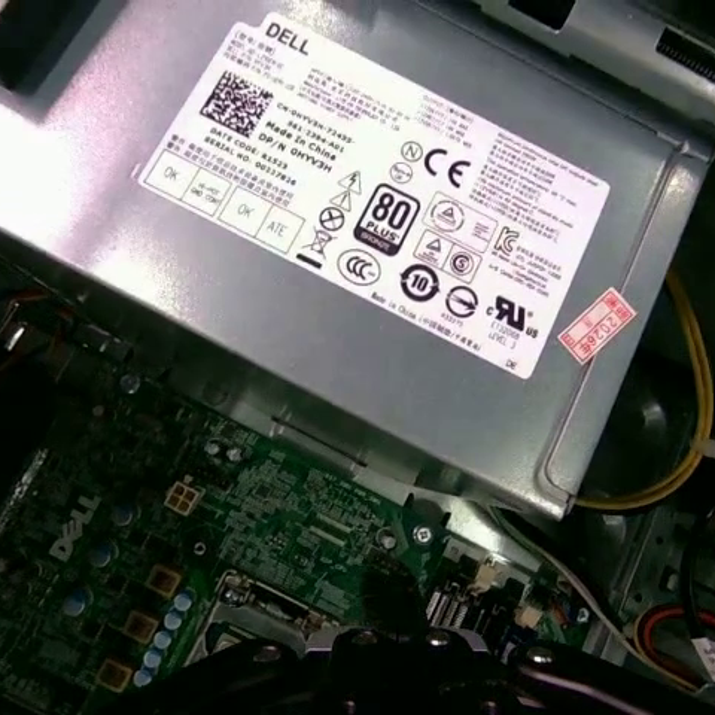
Actual length of the white label at pixel x=301, y=148, please. In mm, please.
77 millimetres
Estimate how far the grey power supply box at pixel x=417, y=219 lies from the white label at pixel x=301, y=148 in the physical scene. In mm, please.
25 millimetres
